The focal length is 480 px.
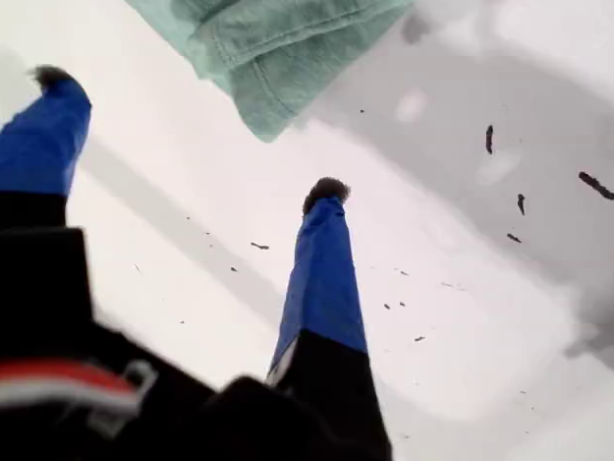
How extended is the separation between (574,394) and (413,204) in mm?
126

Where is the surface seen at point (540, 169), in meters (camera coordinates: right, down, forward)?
(0.083, -0.022, 0.173)

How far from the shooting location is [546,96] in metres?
0.16

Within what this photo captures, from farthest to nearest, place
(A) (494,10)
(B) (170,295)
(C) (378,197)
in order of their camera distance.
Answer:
(B) (170,295)
(C) (378,197)
(A) (494,10)

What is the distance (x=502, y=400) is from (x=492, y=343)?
4.3 cm

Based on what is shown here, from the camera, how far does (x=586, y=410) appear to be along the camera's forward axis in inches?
9.31

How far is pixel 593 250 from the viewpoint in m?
0.18

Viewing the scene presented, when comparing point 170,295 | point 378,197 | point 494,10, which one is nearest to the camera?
point 494,10

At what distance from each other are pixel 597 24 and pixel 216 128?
0.15 m

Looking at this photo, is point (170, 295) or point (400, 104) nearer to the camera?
point (400, 104)

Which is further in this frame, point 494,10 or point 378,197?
point 378,197

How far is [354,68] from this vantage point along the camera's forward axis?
0.578 ft

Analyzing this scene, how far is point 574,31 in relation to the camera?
14.4 cm

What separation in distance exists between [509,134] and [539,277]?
6.6cm

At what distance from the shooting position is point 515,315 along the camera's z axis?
0.22m

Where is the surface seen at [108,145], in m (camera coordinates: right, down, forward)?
(-0.108, -0.046, 0.263)

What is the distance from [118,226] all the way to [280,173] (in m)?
0.14

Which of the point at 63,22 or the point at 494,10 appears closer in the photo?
the point at 494,10

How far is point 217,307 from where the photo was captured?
0.31 m

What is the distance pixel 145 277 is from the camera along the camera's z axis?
1.058ft

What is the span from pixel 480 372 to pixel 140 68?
22.1cm

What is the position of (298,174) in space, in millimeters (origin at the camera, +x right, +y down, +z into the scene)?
(-4, -26, 219)

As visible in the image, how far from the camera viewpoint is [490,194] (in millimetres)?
186
